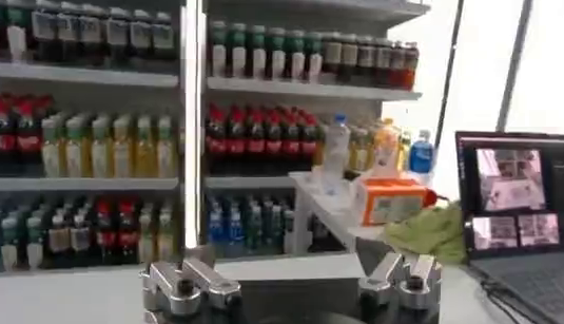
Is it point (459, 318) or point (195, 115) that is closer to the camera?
point (459, 318)

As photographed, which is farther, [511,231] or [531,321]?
[511,231]

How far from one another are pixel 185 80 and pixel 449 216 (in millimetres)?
823

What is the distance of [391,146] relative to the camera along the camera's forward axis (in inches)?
40.33

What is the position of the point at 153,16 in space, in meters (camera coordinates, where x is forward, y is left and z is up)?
(1.192, 0.437, 0.491)

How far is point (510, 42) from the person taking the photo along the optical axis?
219.6 cm

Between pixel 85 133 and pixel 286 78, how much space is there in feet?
2.42

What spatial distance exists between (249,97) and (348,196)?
770 millimetres

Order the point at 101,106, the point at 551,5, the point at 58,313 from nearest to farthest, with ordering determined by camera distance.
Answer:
1. the point at 58,313
2. the point at 101,106
3. the point at 551,5

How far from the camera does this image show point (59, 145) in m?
1.14

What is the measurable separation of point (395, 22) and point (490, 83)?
1062mm

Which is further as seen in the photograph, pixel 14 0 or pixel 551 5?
pixel 551 5

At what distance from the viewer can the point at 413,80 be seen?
1464mm

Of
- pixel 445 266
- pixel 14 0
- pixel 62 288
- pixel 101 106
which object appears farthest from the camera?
pixel 101 106

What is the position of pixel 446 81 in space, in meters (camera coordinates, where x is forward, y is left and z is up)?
(1.357, -0.635, 0.308)

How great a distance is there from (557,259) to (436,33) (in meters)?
1.60

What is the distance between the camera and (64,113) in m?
1.24

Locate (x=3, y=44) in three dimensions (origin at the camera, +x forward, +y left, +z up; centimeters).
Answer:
(108.5, 86.8, 36.4)

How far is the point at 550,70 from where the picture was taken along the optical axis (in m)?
2.25

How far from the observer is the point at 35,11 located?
1.08 m

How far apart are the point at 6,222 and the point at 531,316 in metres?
1.43

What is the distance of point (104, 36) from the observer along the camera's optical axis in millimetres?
1157

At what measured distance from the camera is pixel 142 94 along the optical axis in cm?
149.5
